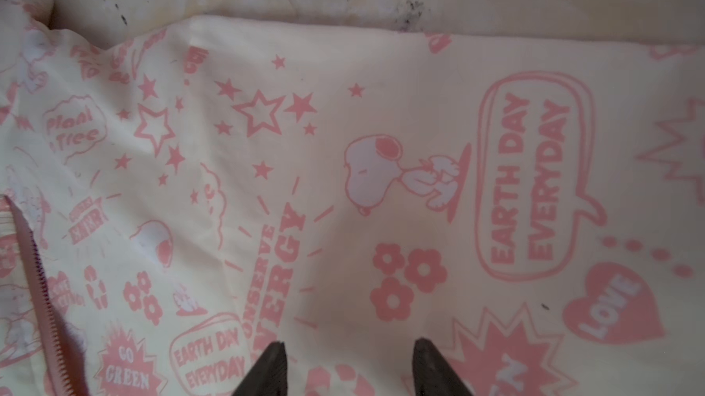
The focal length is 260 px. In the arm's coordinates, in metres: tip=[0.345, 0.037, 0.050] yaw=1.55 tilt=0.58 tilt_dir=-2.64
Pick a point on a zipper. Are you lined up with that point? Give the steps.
Zipper: pixel (65, 358)
Spot straight below the gripper: (362, 339)
Error right in the image ≈ -0.225 m
Error up in the image ≈ -0.046 m
Image right, in the arm's axes = (cos(yaw), sin(yaw)) = (cos(1.55), sin(1.55)) = (0.021, 1.000)
Image up, in the arm's axes = (-sin(yaw), cos(yaw)) = (-1.000, 0.021)
Move = error right × image right + error up × image up = -0.225 × (0.021, 1.000) + (-0.046) × (-1.000, 0.021) = (0.041, -0.226) m
New position = tip + move = (0.345, 0.037) + (0.041, -0.226) = (0.386, -0.189) m
Length of the move = √(0.041² + (-0.226)²) = 0.230 m
Lined up (within 0.02 m)? 0.230 ≥ 0.02, so no
